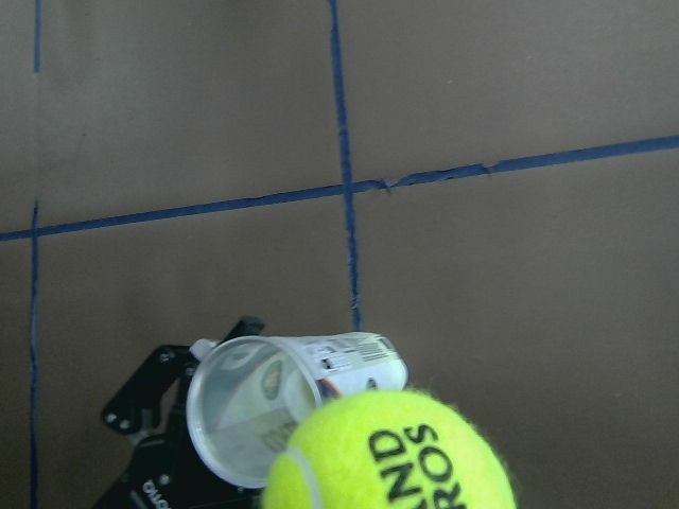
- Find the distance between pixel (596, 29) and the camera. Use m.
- 0.413 meters.
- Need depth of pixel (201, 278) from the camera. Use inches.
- 20.3 inches.
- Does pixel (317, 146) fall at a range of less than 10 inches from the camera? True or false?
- False.
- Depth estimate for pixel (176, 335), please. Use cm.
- 51.8 centimeters.
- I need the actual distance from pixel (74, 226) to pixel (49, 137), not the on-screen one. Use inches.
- 4.9 inches.
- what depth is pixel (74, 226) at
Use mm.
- 577 millimeters.
